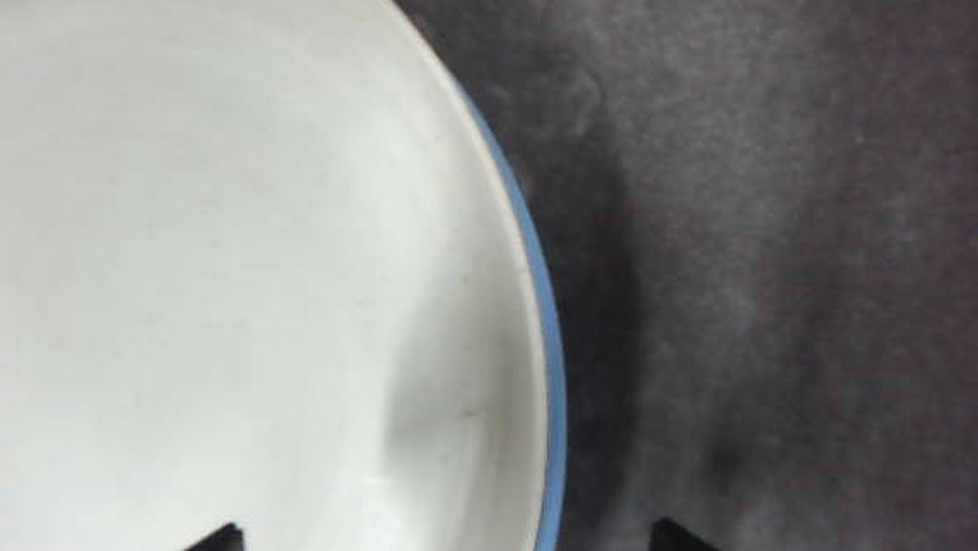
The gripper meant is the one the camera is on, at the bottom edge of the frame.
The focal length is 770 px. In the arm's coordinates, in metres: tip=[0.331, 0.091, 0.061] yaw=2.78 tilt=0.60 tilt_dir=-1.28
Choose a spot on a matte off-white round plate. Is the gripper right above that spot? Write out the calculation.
Matte off-white round plate: at (216, 274)
Where the gripper would land: (486, 535)
Error right in the image ≈ -0.068 m
Error up in the image ≈ 0.053 m
Image right, in the arm's axes = (cos(yaw), sin(yaw)) = (cos(2.78), sin(2.78)) = (-0.935, 0.354)
Image up, in the arm's axes = (-sin(yaw), cos(yaw)) = (-0.354, -0.935)
Move = error right × image right + error up × image up = -0.068 × (-0.935, 0.354) + 0.053 × (-0.354, -0.935) = (0.045, -0.074) m
Goal = tip + move = (0.331, 0.091) + (0.045, -0.074) = (0.376, 0.017) m
Length of the move = √(0.045² + (-0.074)²) = 0.087 m
Lined up (within 0.02 m)? 0.087 ≥ 0.02, so no
